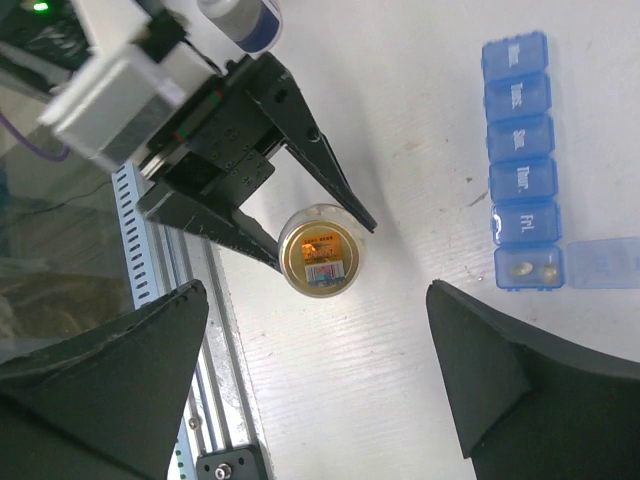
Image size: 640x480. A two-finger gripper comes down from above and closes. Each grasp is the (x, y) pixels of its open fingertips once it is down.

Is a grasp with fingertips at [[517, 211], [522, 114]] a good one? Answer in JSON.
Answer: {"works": false, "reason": "too_narrow"}

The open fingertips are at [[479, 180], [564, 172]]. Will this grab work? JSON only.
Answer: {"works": true}

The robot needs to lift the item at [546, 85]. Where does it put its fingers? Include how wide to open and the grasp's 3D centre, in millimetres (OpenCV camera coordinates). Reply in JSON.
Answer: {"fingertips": [[472, 170], [571, 159]], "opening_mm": 62, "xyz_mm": [138, -54, 268]}

